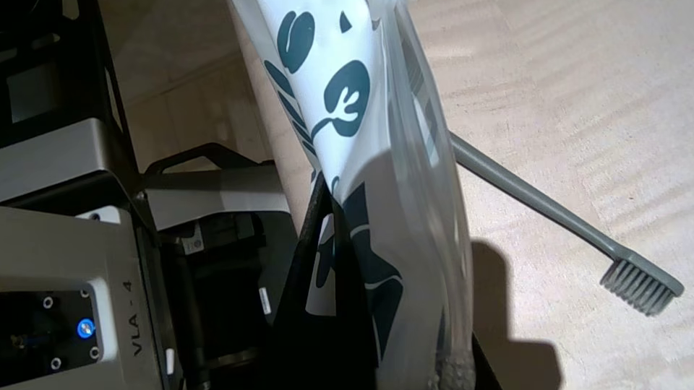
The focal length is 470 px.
Query: How far away does the grey toothbrush at (543, 211) sit from the point where this was shot?
A) 11.1 cm B) 20.2 cm
Result: B
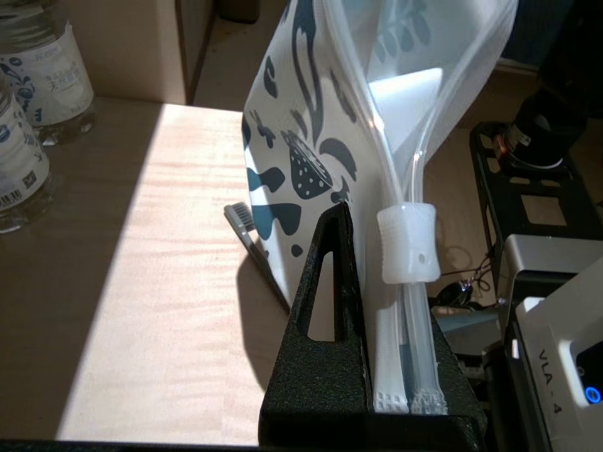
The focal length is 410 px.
Query: How far away does the spot at (193, 318) sit from the point where this was shot?
A) 12.0 cm B) 5.7 cm C) 25.4 cm
Result: C
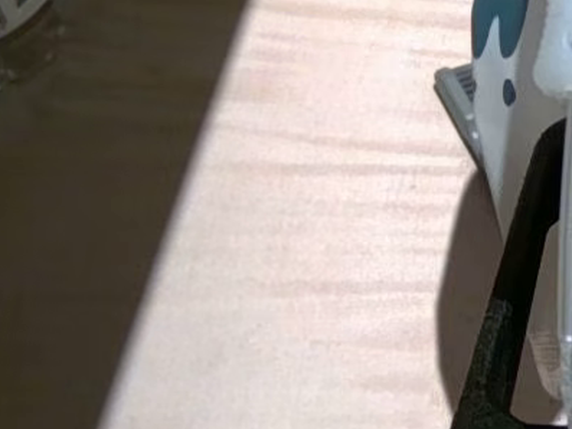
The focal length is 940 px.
Query: How far away does the spot at (440, 144) sit from the point where this was shot?
A) 47.0 cm B) 29.0 cm
Result: B
